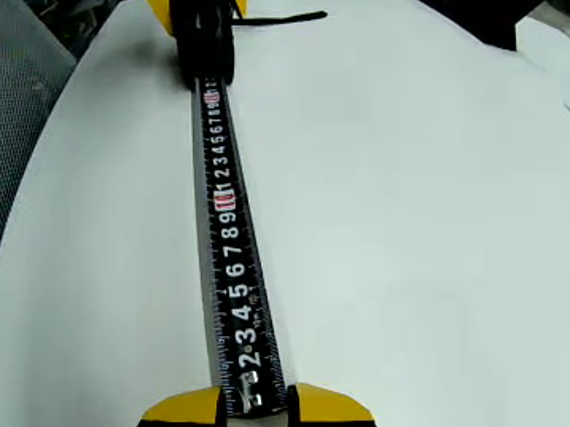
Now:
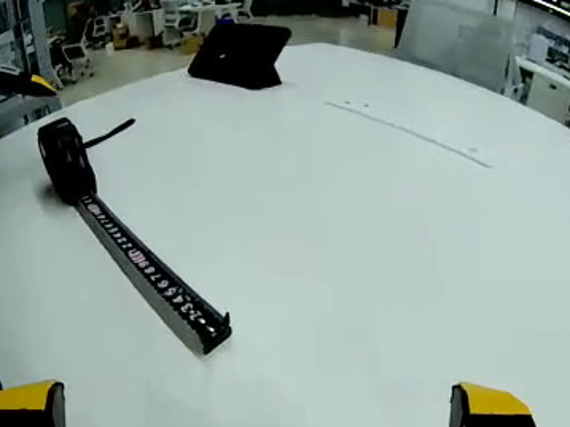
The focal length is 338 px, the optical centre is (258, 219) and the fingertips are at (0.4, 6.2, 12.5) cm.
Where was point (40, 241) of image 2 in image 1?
[136, 122]
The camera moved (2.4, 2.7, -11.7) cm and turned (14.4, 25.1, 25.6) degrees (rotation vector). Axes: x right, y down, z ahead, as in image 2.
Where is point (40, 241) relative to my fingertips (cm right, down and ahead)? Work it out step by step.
Same point in image 1: (136, 122)
Lens distortion: too large to triangulate
Depth ≈ 27.8 cm
Right of the camera ≈ -21.1 cm
Down from the camera ≈ 2.1 cm
From the fingertips = (right, down, depth) - fingertips = (-21.1, 2.1, 27.8) - (0.4, 6.2, 12.5) = (-21.5, -4.1, 15.3) cm
If I closed now, would that point be between the fingertips? no
